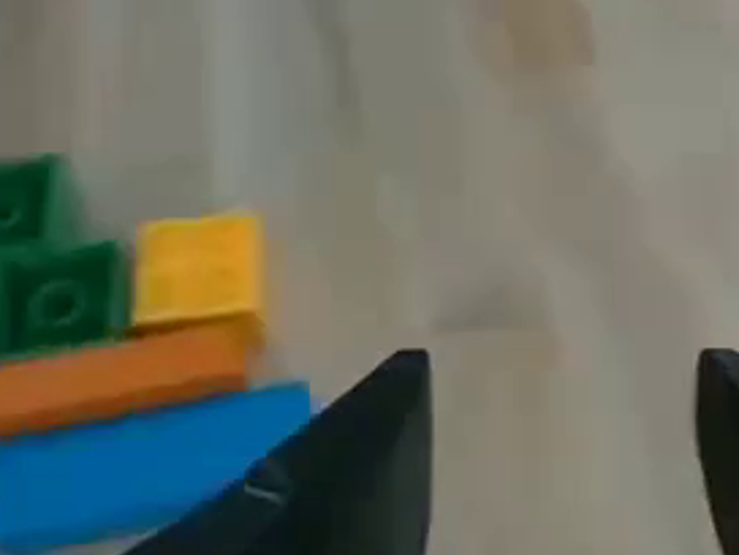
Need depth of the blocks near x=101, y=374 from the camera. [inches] ~8.6 inches
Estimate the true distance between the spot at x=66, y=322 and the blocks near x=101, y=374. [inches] ~0.7 inches
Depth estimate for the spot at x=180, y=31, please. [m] ~0.317 meters
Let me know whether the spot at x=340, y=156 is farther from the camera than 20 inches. no
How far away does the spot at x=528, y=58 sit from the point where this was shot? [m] ~0.299 meters
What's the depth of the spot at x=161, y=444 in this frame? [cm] ~21.6 centimeters
